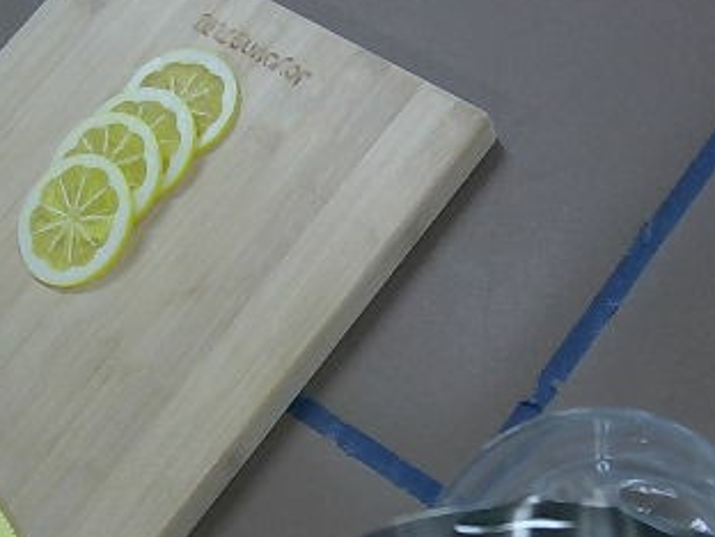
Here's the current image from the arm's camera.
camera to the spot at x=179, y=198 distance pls 47.5 cm
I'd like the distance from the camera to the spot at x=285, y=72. 49.0 cm
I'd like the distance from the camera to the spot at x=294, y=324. 43.1 cm
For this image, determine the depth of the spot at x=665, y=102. 44.0 cm
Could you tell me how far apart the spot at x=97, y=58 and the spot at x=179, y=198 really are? 9.6 cm
